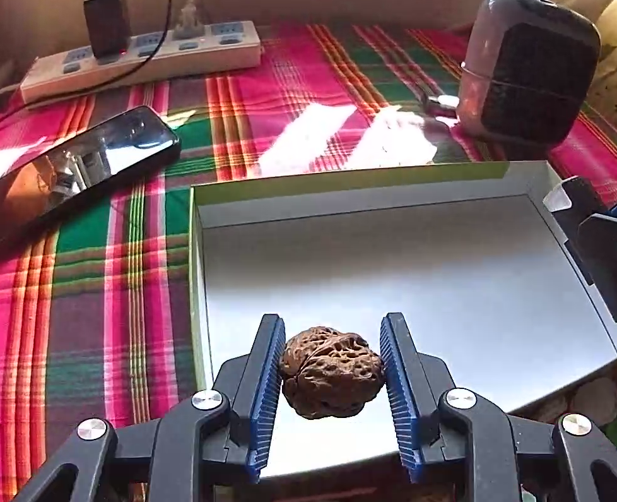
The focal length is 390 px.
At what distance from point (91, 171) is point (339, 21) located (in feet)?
1.255

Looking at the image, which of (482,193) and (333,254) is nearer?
(333,254)

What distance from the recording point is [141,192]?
0.239 meters

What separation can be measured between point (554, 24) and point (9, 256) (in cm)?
41.4

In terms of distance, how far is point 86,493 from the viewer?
51mm

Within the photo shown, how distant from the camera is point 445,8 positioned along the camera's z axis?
0.453 m

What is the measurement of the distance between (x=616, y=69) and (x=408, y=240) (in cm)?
53.9

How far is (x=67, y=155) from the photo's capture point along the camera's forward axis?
24.3 cm

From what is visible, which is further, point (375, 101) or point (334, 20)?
point (334, 20)

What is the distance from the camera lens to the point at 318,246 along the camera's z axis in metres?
0.220

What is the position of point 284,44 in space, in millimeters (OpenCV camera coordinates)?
(-29, -228, 389)

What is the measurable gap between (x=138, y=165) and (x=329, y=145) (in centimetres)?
13.8

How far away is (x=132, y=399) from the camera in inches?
6.39

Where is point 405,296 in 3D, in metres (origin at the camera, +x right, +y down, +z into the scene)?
(0.052, 0.025, 0.205)

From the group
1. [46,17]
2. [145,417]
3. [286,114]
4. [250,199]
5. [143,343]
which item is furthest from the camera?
[46,17]

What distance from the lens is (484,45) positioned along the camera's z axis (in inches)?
9.39

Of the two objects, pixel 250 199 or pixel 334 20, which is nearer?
pixel 250 199

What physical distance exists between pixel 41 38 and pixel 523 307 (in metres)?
0.607

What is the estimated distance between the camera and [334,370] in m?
0.097

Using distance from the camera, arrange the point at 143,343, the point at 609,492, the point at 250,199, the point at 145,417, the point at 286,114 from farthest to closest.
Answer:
the point at 286,114, the point at 250,199, the point at 143,343, the point at 145,417, the point at 609,492

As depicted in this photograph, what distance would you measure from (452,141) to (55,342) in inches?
12.45

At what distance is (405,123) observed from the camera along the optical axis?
30.2 centimetres

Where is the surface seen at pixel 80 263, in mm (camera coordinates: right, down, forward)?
(-136, 9, 203)
